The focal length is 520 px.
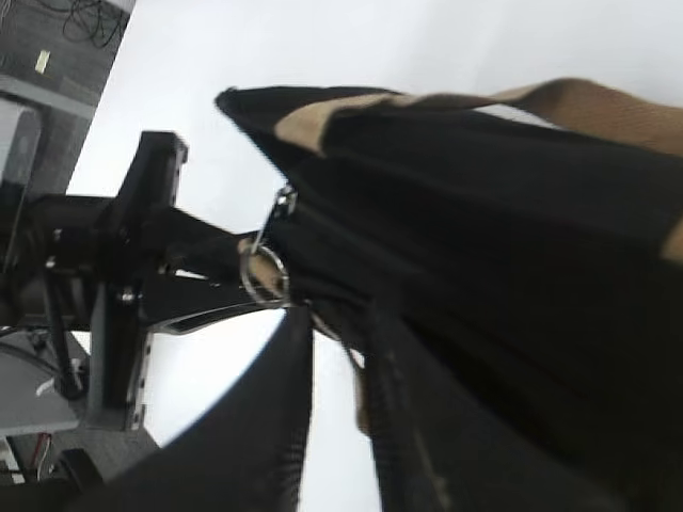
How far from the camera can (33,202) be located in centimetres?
24.3

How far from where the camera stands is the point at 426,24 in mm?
368

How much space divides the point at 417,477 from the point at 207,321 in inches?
7.75

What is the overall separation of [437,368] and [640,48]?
263 mm

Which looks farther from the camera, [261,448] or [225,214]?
[225,214]

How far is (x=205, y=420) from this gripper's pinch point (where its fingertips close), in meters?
0.05

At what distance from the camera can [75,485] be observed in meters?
0.52

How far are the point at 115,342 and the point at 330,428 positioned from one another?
0.19 metres

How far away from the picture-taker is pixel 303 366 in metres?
0.09

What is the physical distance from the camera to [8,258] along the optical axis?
0.23m

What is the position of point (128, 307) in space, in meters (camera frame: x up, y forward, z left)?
(-0.032, 0.237, 0.097)

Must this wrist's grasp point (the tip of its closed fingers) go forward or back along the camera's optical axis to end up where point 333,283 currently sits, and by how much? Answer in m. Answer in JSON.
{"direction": "forward", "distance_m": 0.049}

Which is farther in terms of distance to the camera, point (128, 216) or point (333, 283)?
point (128, 216)

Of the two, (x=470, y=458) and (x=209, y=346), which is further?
(x=209, y=346)

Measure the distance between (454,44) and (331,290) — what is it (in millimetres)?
245

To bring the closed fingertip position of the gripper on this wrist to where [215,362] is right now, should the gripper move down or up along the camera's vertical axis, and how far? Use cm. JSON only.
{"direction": "down", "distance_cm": 8.6}

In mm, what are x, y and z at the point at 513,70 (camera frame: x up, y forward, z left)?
(101, 322, -104)

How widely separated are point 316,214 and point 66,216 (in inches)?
5.03

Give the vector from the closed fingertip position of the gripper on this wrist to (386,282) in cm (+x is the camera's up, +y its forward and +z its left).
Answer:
(1.1, 3.9, -1.4)

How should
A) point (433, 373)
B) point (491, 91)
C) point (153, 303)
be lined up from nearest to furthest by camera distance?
point (433, 373) < point (153, 303) < point (491, 91)

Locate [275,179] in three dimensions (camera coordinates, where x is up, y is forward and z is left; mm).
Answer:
(49, 447, 58)

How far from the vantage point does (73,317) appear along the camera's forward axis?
235 millimetres

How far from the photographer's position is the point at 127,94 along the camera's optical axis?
0.63 m

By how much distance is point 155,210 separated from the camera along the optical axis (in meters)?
0.25

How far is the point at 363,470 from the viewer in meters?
0.35

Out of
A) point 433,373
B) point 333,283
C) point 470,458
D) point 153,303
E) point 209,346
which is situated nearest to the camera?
point 470,458

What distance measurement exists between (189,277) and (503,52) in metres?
0.23
